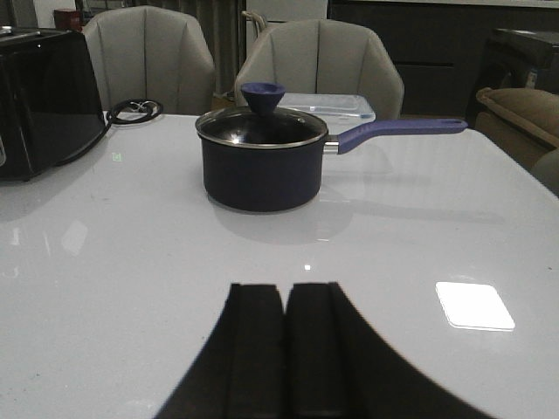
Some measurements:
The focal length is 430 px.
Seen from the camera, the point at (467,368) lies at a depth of 0.328 meters.
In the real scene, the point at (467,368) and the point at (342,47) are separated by 1.247 meters, point to point.
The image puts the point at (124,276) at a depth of 0.416 meters.
